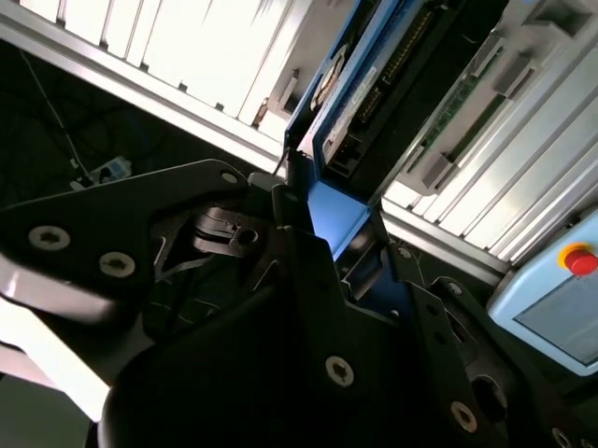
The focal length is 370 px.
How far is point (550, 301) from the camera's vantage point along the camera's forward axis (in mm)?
453

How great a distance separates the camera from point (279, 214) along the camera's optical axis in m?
0.106

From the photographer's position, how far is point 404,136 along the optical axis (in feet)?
0.406

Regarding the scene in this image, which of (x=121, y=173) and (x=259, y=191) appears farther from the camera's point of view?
(x=121, y=173)

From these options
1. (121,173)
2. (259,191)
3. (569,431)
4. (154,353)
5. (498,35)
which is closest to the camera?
(154,353)

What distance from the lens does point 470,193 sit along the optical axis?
417mm

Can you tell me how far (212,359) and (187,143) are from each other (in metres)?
1.254

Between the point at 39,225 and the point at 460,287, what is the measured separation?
11.7 centimetres

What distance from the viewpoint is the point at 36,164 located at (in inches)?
49.88

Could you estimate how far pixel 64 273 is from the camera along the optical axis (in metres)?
0.062

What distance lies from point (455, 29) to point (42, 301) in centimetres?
12.6

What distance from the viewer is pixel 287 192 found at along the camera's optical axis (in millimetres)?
118

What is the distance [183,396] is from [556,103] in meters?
0.439

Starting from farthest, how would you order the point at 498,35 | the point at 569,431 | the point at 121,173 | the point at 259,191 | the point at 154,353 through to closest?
the point at 121,173
the point at 498,35
the point at 259,191
the point at 569,431
the point at 154,353

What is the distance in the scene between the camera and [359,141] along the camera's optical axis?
0.126m

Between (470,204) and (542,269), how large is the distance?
11.3 cm

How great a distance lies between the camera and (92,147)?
4.062ft

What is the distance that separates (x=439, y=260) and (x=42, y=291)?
51.2 cm

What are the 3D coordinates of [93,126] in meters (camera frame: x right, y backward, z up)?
(-0.670, -1.206, 0.315)

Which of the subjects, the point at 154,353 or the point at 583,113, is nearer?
the point at 154,353

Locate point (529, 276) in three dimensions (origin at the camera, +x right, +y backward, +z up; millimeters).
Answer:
(273, -432, -64)

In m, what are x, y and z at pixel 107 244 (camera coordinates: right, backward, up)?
(-0.036, -0.070, -0.004)

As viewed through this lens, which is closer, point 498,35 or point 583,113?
point 498,35
